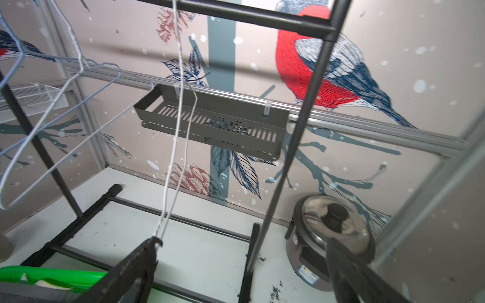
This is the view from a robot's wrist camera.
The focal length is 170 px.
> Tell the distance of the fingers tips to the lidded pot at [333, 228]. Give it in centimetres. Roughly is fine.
44 cm
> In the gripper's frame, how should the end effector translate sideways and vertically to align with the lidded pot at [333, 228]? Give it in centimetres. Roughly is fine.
right by 23 cm; down by 28 cm
